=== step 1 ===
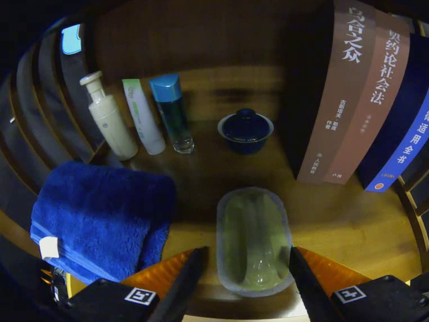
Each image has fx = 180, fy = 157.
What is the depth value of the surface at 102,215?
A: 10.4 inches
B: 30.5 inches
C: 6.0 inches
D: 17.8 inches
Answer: C: 6.0 inches
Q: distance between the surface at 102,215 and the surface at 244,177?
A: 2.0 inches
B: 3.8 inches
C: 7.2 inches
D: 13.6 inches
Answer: C: 7.2 inches
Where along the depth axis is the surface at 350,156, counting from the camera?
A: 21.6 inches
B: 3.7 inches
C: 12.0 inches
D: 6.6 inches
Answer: D: 6.6 inches
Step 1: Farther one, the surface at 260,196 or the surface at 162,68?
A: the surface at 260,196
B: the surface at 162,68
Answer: B: the surface at 162,68
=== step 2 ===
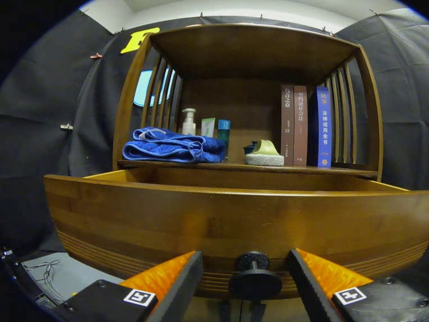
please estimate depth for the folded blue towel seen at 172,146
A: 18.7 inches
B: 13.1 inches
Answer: B: 13.1 inches
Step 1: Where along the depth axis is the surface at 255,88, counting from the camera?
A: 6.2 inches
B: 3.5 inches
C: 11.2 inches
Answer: C: 11.2 inches
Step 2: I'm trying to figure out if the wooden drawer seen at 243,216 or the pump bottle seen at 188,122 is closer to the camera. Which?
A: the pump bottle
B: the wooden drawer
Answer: B: the wooden drawer
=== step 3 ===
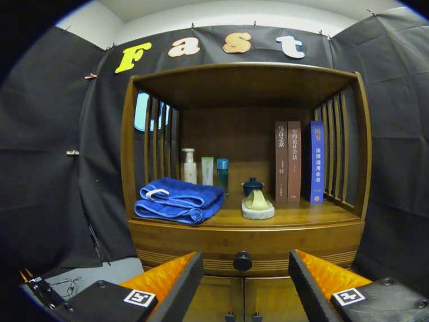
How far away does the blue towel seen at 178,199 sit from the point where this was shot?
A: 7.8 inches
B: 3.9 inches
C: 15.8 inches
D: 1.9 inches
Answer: C: 15.8 inches
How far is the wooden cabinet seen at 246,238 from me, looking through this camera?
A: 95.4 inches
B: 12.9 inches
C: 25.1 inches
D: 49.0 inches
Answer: B: 12.9 inches
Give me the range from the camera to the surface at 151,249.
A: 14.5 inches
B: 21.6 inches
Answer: A: 14.5 inches
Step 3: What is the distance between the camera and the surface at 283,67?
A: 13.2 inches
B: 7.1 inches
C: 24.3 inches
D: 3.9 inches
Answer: A: 13.2 inches
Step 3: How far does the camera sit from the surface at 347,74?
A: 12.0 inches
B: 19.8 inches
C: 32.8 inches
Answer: A: 12.0 inches
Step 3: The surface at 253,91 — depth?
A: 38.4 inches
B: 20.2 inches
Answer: B: 20.2 inches
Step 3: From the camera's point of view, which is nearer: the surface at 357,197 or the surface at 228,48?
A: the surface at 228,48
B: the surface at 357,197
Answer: B: the surface at 357,197
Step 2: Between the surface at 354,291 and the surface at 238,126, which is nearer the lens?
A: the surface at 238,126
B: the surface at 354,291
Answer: B: the surface at 354,291
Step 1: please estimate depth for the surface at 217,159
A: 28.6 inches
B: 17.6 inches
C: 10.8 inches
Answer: C: 10.8 inches
